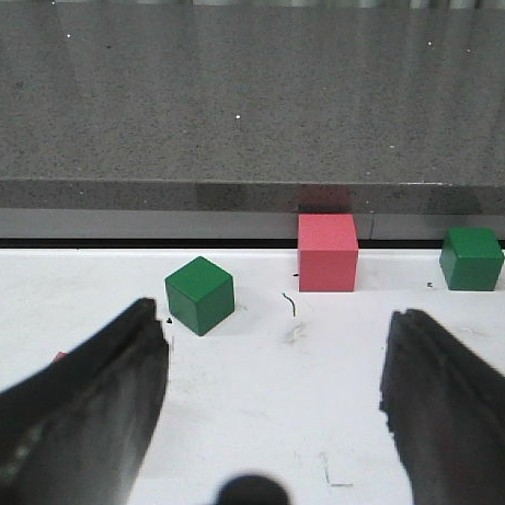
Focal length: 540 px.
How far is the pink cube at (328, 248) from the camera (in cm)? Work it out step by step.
Real size: about 8.2 cm
Opposite edges: (328, 214), (328, 290)
Size in pixels = 290 - 214 = 76 px
Distance = focal length * real size / size in pixels = 540 * 8.2 / 76 = 58.3 cm
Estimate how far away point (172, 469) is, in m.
0.419
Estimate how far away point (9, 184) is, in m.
0.574
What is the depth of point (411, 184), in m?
0.571
